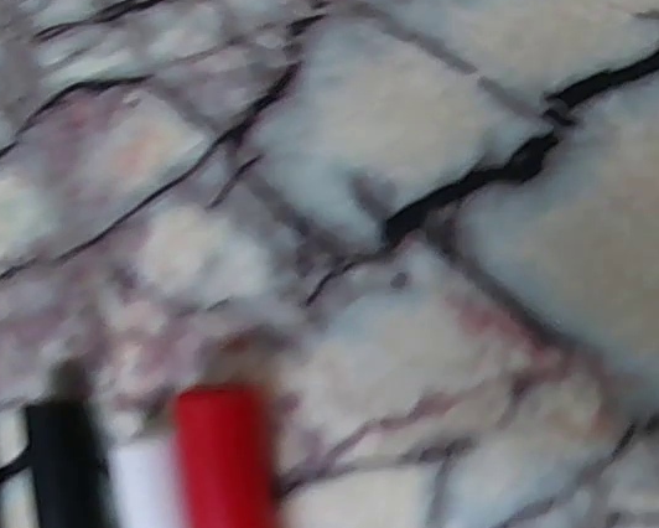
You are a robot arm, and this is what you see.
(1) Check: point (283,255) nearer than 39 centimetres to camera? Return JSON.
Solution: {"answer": true}
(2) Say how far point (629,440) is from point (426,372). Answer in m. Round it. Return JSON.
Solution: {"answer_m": 0.04}
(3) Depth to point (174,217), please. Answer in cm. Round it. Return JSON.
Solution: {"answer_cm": 17}
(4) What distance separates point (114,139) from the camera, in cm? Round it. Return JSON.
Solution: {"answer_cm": 17}
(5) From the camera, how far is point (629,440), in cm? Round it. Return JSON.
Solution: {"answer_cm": 14}
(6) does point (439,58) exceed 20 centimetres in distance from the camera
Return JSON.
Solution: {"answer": false}
